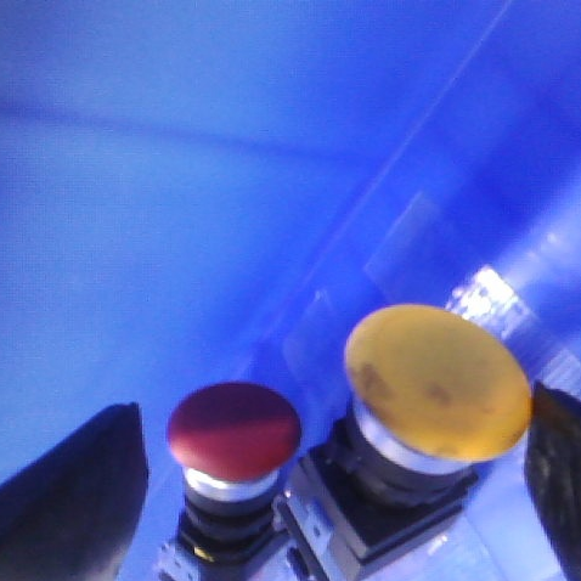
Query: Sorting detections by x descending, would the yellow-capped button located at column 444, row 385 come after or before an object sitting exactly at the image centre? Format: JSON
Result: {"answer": "before"}
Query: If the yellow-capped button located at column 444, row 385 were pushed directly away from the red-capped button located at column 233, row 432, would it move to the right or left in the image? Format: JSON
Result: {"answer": "right"}
